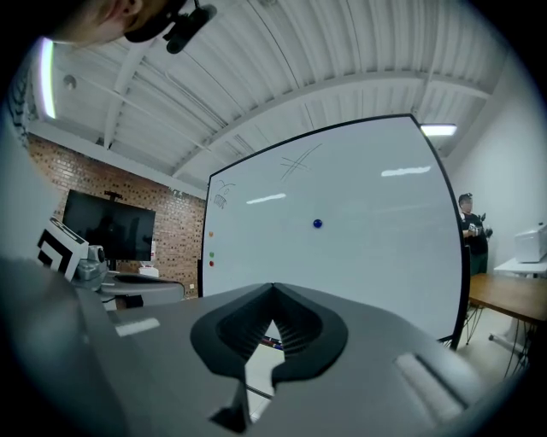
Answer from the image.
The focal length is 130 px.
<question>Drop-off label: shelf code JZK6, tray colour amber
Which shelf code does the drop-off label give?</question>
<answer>The shelf code is JZK6.</answer>
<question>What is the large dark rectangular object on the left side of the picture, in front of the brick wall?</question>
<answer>It is a black flat screen, such as a TV or monitor.</answer>
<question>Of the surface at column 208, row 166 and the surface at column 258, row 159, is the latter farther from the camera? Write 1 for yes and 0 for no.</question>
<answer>0</answer>
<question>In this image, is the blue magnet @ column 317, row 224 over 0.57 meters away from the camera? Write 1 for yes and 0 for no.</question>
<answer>0</answer>
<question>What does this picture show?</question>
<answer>It is a fisheye view of a room with a gripper in the foreground, a large whiteboard, a brick wall with a screen in front of it, and a person standing off to the right.</answer>
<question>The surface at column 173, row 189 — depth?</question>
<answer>2.546 meters</answer>
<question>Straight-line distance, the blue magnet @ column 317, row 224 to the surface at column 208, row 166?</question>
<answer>2.912 meters</answer>
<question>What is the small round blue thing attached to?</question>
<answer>It is on the whiteboard.</answer>
